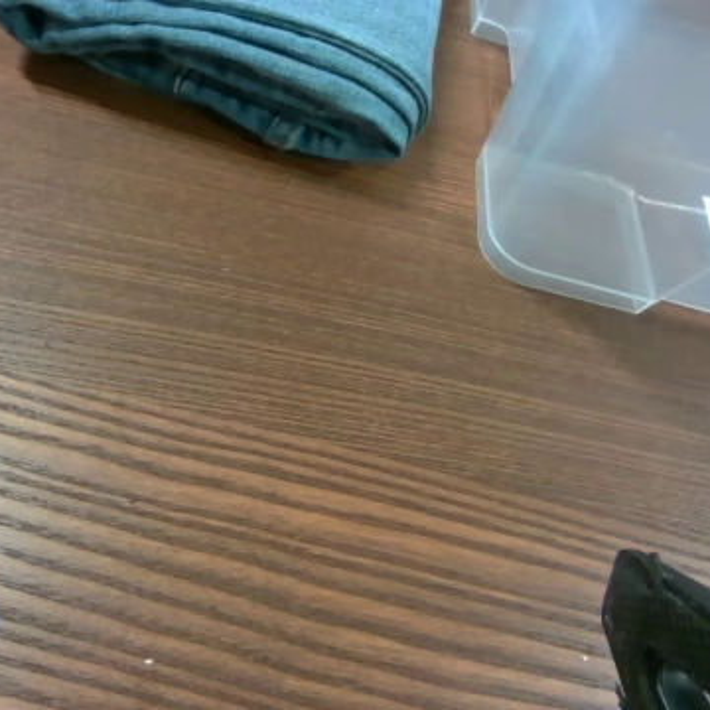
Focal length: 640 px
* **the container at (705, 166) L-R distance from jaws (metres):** right: 0.127
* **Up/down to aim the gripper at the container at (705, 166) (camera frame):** up
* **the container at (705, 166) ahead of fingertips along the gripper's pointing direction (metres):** 0.134
